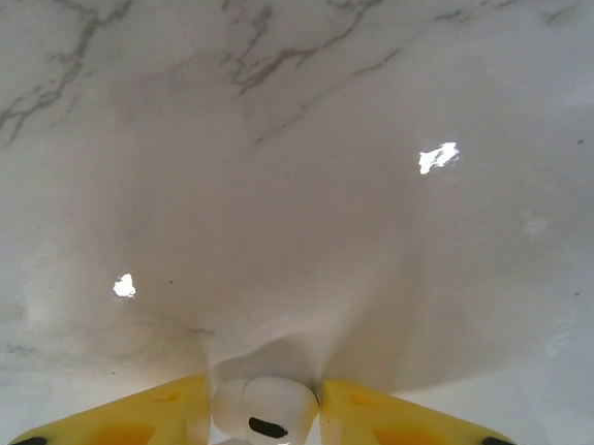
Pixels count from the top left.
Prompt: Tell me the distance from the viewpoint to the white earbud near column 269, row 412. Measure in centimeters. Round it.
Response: 8

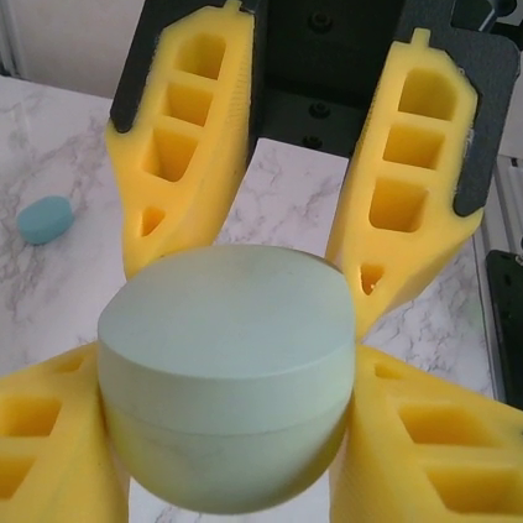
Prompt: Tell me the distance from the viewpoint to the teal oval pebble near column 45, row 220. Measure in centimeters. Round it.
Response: 50

